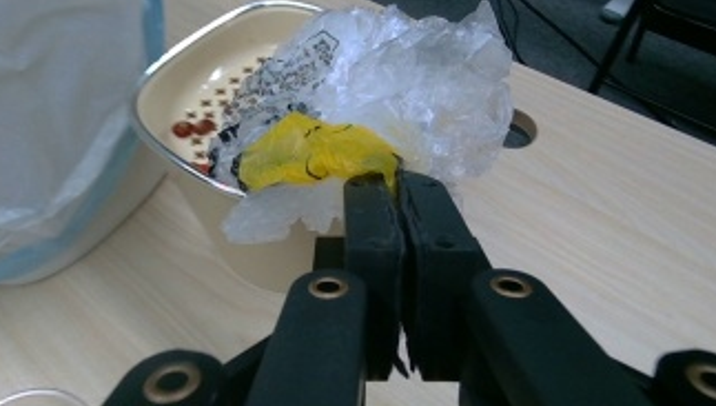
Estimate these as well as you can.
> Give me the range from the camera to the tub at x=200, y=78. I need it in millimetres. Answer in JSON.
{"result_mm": 297}
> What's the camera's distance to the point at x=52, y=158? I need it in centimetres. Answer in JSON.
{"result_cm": 26.0}
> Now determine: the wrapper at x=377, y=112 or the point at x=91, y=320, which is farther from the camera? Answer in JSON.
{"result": "point at x=91, y=320"}
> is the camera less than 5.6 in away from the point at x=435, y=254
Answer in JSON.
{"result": true}
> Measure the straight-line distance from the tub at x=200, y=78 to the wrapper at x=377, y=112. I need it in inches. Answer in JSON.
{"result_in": 7.7}
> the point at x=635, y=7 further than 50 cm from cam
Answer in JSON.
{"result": true}
